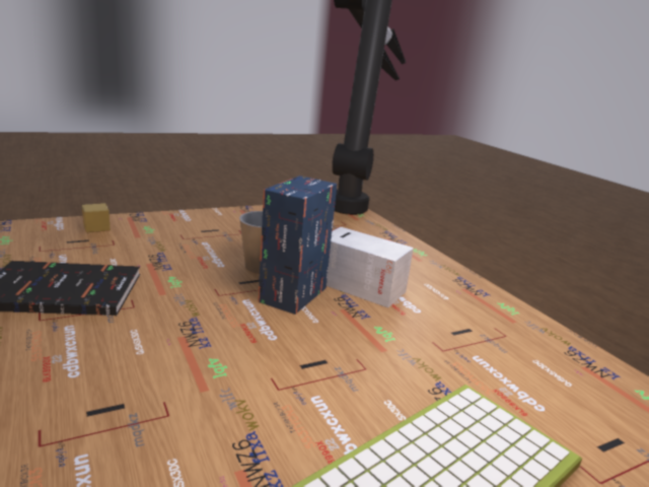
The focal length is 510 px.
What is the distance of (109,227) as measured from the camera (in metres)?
0.905

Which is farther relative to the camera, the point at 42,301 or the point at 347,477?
the point at 42,301

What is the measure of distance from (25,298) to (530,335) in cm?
66.1

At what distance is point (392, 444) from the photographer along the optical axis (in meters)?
0.460

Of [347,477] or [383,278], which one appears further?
[383,278]

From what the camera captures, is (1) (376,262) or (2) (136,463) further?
(1) (376,262)

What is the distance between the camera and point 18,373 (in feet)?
1.734

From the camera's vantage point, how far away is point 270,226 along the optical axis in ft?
2.191

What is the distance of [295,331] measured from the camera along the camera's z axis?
25.77 inches

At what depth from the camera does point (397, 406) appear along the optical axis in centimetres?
53.6

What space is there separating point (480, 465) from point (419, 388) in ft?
0.426

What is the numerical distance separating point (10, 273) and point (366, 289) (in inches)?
19.38

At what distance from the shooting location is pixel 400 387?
567 millimetres

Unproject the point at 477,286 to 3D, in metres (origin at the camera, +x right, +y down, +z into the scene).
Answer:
(0.248, 0.070, 0.832)

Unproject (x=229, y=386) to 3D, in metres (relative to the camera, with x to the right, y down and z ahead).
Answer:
(-0.100, 0.150, 0.541)

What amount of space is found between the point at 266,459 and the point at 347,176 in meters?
0.741

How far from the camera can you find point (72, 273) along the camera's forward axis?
2.353ft

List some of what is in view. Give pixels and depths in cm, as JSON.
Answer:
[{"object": "cube", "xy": [95, 217], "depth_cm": 88.8}, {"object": "box", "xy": [368, 267], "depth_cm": 73.4}]
